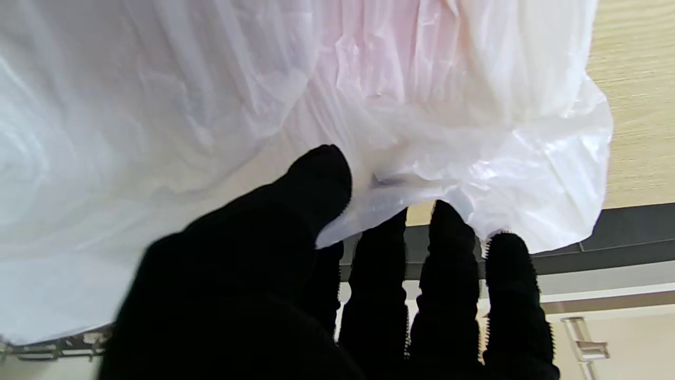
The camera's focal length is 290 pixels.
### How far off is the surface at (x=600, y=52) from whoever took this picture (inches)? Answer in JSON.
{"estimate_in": 6.2}

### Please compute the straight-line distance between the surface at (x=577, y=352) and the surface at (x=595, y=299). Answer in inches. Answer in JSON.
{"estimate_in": 2.9}

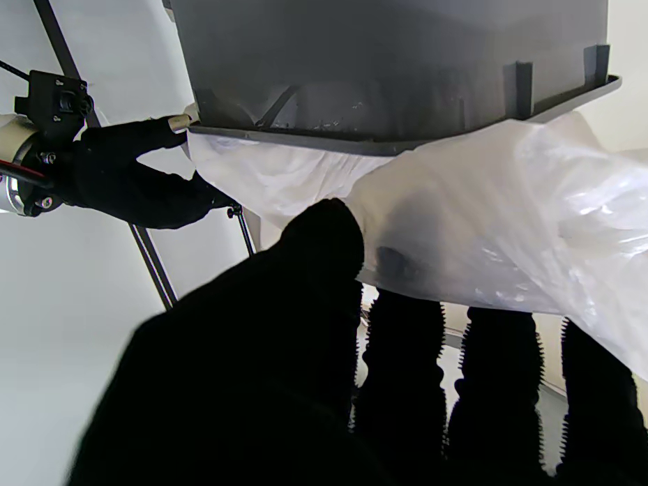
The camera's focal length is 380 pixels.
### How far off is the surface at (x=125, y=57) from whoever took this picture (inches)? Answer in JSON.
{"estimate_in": 45.4}

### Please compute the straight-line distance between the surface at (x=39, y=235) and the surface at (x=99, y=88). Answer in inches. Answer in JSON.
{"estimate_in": 17.5}

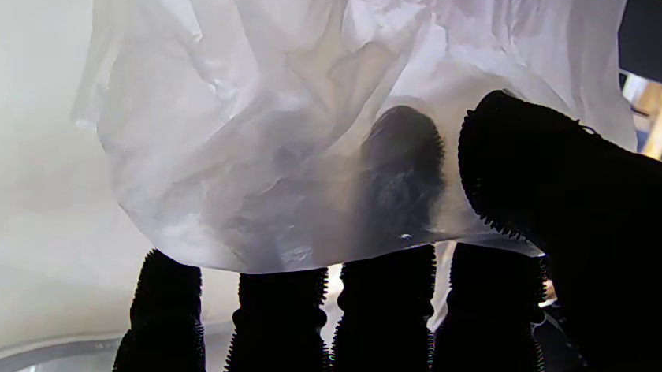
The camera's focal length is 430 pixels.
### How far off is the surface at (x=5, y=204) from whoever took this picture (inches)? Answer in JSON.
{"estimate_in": 13.5}

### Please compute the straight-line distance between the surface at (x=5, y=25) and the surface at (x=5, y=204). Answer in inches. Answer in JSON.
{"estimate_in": 5.1}

